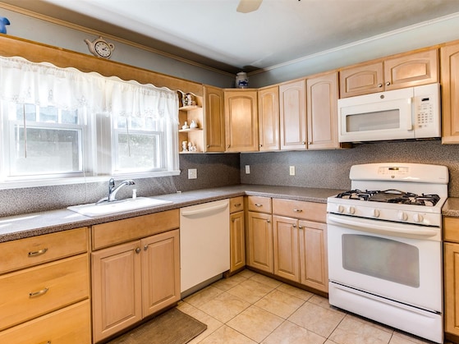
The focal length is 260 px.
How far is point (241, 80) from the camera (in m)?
3.271
